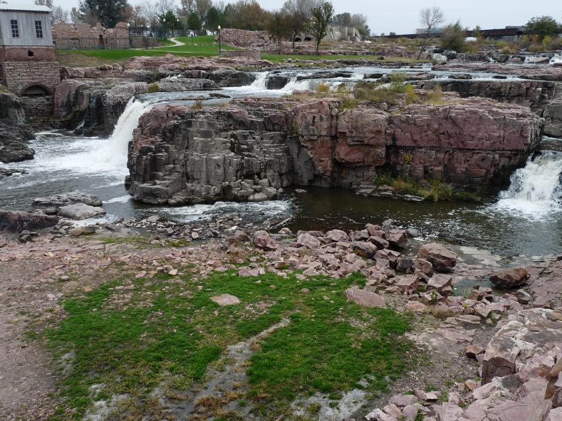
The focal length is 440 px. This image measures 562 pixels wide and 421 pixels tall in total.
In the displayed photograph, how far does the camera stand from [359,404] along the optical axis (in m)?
7.87

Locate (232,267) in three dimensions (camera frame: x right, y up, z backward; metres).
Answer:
(-1.51, -1.78, -13.66)

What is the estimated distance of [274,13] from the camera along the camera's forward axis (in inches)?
2592

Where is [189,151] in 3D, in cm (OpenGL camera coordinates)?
(-473, 303, -2295)

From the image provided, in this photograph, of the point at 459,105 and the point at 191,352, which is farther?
the point at 459,105

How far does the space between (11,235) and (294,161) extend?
1393cm

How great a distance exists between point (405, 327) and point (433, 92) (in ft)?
63.7

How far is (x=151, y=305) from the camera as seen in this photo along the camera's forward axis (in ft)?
36.9

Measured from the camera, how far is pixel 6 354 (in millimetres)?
9489

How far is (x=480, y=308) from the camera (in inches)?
431

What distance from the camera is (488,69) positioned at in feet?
120

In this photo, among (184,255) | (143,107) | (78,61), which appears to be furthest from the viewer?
(78,61)

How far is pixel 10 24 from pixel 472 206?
41.3 meters

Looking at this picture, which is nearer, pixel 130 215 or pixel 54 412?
pixel 54 412

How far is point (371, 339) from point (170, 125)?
17.2 m

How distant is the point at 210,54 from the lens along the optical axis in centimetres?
5307

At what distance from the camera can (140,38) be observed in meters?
61.1

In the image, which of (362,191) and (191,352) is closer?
(191,352)

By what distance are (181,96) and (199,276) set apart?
22170 millimetres

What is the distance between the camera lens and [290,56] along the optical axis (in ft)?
178

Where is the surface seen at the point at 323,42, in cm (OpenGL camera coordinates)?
(657, 2553, -6679)

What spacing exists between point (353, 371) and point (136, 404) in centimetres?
411

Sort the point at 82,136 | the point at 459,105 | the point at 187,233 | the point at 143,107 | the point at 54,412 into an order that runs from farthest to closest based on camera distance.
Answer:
the point at 82,136, the point at 143,107, the point at 459,105, the point at 187,233, the point at 54,412
